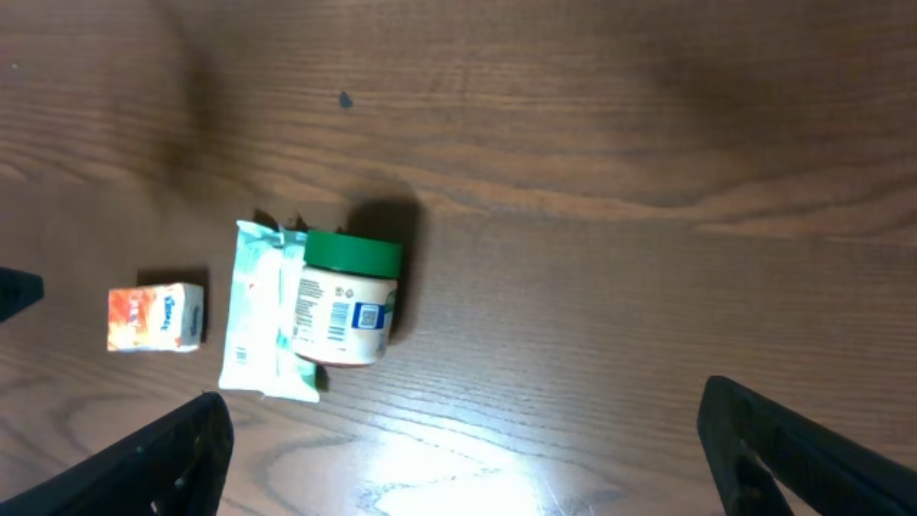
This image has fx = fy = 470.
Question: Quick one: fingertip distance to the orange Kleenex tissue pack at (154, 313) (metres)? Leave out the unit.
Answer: 0.353

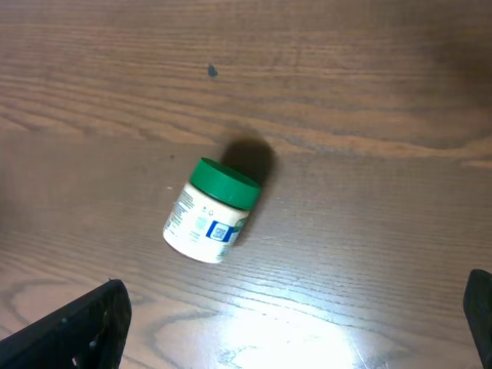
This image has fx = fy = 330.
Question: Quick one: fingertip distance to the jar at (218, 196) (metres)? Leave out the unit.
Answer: 0.211

